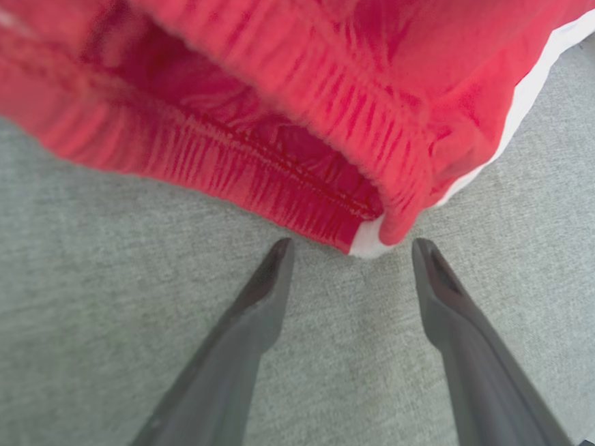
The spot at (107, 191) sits 8.9cm from the camera.
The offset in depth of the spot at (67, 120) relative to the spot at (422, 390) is -4.7cm.
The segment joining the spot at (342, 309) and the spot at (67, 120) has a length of 7.7cm.
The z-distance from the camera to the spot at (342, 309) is 9.8cm.
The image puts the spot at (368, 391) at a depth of 9.6cm.
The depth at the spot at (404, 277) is 10.6cm.
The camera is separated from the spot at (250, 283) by 8.7cm.
